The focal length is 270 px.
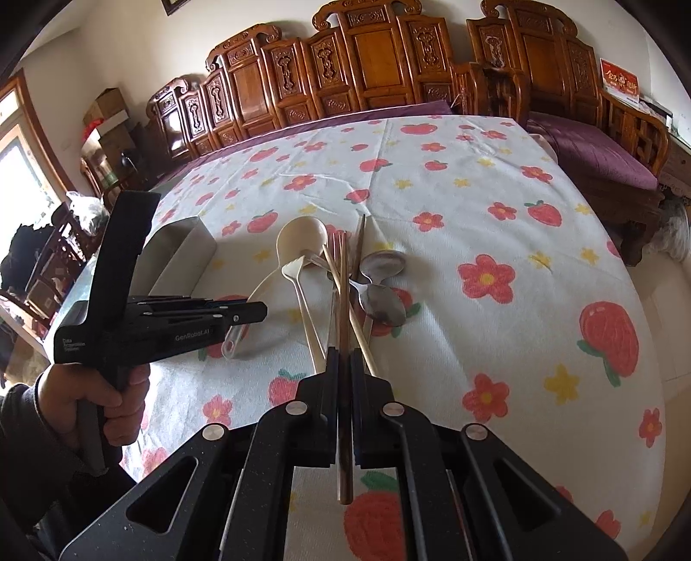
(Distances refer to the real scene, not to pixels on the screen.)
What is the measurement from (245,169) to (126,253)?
0.53 m

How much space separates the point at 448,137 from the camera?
0.42m

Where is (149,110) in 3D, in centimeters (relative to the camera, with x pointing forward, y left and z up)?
(122.1, 144.6, 134.5)

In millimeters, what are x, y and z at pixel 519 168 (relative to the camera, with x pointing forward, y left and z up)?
(314, -273, 191)

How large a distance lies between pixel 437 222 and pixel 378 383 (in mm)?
231

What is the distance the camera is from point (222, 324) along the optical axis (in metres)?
0.16

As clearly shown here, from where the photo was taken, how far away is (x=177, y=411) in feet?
0.67

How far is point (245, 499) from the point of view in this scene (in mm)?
43

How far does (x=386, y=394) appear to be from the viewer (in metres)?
0.09

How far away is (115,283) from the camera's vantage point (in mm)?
109

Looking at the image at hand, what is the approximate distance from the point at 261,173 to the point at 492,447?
1.883 ft

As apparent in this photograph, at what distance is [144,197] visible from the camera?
0.12m

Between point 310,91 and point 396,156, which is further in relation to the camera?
point 310,91

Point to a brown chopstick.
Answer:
(344, 345)

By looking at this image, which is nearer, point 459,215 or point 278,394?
point 278,394

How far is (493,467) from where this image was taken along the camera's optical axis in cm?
5.3

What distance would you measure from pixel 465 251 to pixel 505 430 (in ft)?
0.55

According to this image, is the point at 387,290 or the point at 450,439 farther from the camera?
the point at 387,290
